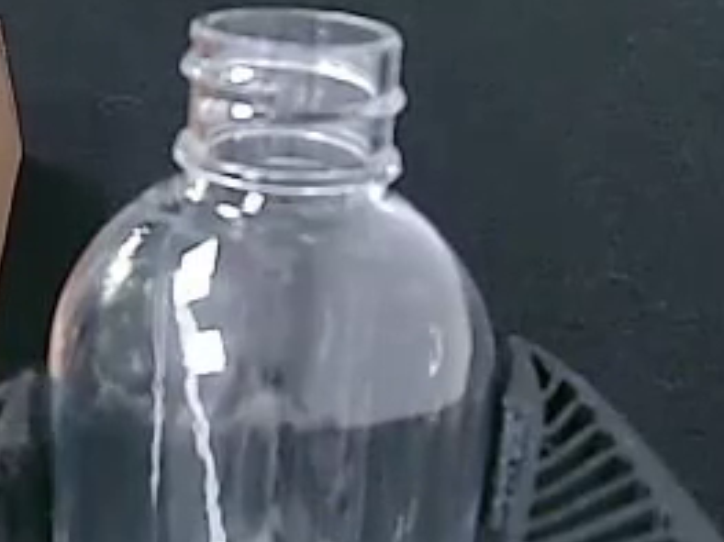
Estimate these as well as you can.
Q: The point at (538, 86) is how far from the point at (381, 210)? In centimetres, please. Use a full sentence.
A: The estimated distance from the point at (538, 86) to the point at (381, 210) is 28.1 cm.
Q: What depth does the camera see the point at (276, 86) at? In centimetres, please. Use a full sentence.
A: The camera is separated from the point at (276, 86) by 11.4 cm.
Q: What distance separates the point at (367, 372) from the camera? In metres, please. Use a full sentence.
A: Relative to the camera, the point at (367, 372) sits at a depth of 0.115 m.
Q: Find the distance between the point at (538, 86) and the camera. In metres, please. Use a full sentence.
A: Seen from the camera, the point at (538, 86) lies at a depth of 0.393 m.
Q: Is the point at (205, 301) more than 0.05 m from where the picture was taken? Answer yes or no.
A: Yes.
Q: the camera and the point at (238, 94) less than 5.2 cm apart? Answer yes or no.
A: No.
